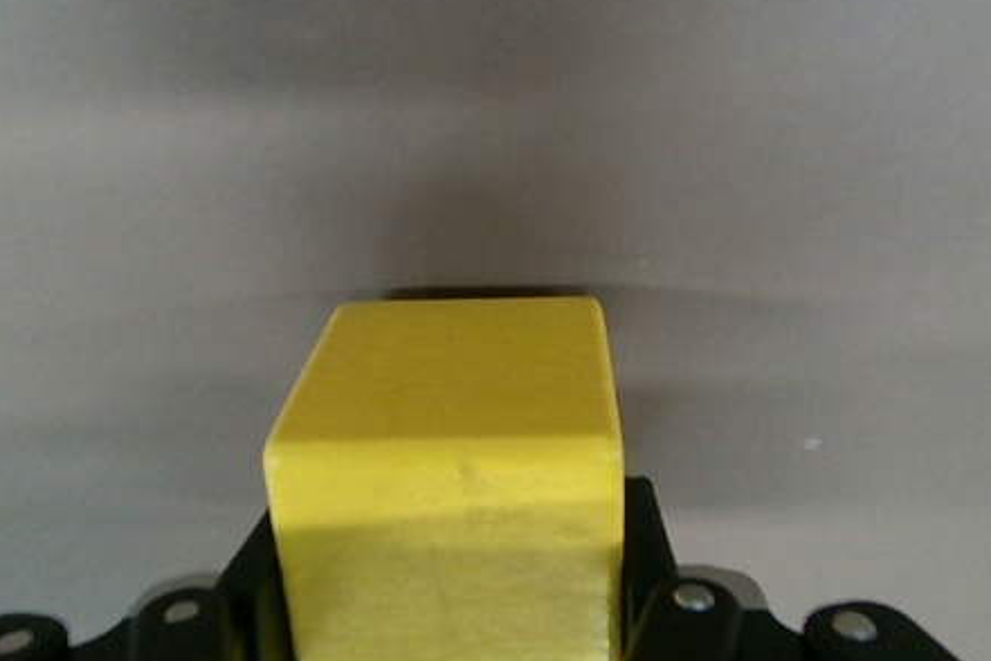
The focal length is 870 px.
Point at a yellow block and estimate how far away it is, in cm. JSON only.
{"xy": [443, 453], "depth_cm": 11.4}
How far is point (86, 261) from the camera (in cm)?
16.7
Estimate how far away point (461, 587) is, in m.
0.119
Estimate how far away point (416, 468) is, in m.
0.114
